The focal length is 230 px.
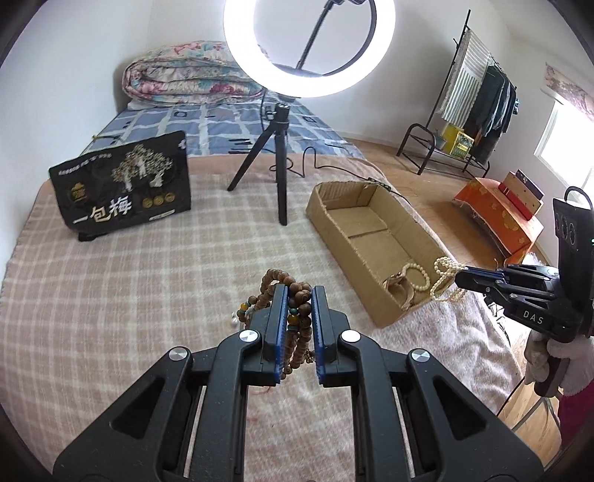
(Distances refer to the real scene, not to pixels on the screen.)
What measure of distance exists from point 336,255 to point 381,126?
2.004 m

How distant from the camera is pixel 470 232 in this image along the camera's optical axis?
126.6 cm

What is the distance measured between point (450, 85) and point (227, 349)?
2.189 m

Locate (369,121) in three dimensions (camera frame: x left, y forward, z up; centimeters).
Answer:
(-65.5, 182.4, 102.2)

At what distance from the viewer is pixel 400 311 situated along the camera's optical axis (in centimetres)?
24.9

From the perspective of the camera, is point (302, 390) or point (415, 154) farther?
point (415, 154)

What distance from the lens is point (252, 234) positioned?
1.210 feet

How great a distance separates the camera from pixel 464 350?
10.84 inches

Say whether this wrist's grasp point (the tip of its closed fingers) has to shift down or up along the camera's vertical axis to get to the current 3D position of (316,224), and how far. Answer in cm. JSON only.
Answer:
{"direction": "up", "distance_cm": 5.0}

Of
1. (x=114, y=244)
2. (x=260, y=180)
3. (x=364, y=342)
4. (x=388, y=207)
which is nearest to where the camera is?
(x=364, y=342)

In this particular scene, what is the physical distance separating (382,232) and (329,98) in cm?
156.4

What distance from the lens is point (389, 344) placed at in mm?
275

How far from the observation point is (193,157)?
0.496 meters

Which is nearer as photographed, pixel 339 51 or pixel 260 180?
pixel 260 180

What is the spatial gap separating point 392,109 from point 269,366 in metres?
2.271

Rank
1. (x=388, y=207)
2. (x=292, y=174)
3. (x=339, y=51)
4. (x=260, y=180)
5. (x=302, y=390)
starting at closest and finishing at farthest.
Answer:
(x=302, y=390)
(x=388, y=207)
(x=260, y=180)
(x=292, y=174)
(x=339, y=51)

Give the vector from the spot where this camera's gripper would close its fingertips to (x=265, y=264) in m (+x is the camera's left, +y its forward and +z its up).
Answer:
(0.047, 0.202, -0.010)

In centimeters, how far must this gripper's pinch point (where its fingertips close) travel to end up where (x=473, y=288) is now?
17.4

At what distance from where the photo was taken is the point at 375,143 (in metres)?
2.002

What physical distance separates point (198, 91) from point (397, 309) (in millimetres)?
1122

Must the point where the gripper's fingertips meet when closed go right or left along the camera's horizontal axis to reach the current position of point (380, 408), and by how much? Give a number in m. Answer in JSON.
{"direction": "right", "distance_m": 0.021}

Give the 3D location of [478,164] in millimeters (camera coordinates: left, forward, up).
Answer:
(-2041, 1892, 782)

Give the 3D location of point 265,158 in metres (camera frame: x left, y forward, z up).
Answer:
(0.082, 0.563, 0.194)

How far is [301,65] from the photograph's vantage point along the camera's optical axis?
0.266 meters

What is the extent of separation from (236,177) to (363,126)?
5.943 feet

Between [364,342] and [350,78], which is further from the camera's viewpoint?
[350,78]

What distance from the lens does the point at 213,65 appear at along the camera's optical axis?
780 mm
